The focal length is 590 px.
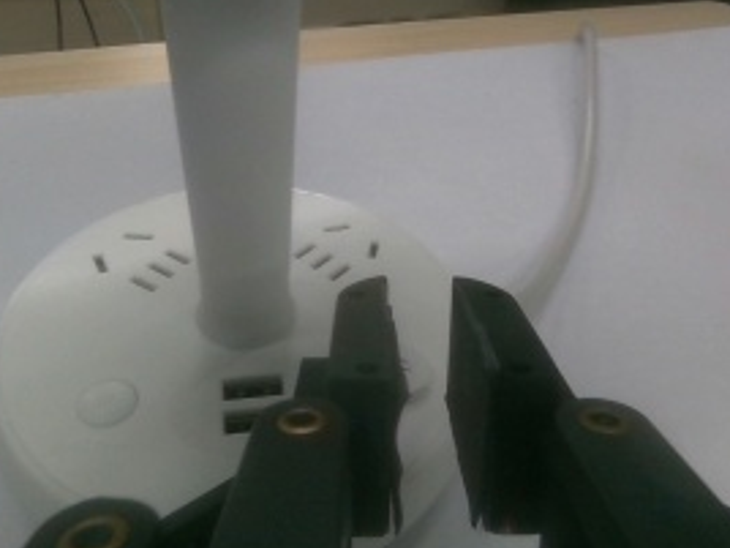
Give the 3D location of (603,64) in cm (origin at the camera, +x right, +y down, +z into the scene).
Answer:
(14.6, -12.9, 36.6)

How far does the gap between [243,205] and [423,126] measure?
185mm

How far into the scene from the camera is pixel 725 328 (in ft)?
0.659

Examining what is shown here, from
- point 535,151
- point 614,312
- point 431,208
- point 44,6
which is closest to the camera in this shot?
point 614,312

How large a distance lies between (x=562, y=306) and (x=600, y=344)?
0.019 m

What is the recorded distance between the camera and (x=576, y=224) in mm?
235

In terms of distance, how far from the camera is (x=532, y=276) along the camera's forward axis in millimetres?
208

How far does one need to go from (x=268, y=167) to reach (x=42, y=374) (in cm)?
6.7

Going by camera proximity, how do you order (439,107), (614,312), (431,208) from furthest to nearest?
(439,107) → (431,208) → (614,312)

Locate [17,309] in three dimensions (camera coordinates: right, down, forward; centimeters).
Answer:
(-8.2, 0.8, 13.7)

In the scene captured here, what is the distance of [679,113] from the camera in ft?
1.063

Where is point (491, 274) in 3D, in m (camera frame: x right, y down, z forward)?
(0.045, 0.000, 0.209)

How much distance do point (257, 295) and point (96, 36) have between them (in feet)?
4.236

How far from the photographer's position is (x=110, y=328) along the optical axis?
0.136 m

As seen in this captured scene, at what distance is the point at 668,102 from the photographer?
33.5 cm

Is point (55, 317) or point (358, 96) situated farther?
point (358, 96)

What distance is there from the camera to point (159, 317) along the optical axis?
140mm

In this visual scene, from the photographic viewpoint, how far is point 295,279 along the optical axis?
0.154 meters

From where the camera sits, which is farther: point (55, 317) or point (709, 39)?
point (709, 39)

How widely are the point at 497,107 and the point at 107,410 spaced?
0.247 meters

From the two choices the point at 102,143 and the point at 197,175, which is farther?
the point at 102,143

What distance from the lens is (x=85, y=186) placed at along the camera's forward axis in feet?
0.733
